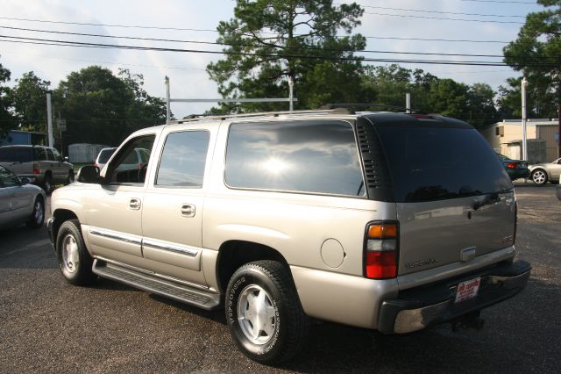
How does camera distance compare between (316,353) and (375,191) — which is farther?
(316,353)

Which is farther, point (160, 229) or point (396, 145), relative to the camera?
point (160, 229)

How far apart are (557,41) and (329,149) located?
1342 inches

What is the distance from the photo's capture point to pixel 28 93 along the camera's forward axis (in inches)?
2908

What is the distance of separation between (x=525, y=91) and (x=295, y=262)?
3150 cm

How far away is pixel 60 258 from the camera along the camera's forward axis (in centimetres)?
614

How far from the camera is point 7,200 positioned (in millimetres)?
9164

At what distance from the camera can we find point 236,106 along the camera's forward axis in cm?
3803

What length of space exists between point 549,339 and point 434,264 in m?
1.60

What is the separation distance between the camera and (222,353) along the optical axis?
402 cm

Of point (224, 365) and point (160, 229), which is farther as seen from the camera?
point (160, 229)

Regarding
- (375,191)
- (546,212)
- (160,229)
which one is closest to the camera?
(375,191)

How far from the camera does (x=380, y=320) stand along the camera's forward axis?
10.3 feet

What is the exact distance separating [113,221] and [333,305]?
2.79 metres

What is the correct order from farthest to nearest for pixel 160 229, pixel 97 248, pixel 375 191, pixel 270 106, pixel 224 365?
pixel 270 106 > pixel 97 248 > pixel 160 229 > pixel 224 365 > pixel 375 191

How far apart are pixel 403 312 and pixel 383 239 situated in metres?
0.46

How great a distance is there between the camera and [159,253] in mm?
4609

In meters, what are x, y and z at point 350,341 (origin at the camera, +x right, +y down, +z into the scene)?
(0.59, 1.29, 4.26)

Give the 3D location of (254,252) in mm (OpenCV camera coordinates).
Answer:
(-210, 530, 4113)

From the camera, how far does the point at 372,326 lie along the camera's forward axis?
318cm

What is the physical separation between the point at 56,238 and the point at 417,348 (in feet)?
14.9

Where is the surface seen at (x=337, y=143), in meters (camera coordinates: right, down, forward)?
(0.39, -0.30, 3.52)

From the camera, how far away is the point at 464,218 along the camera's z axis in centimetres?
357
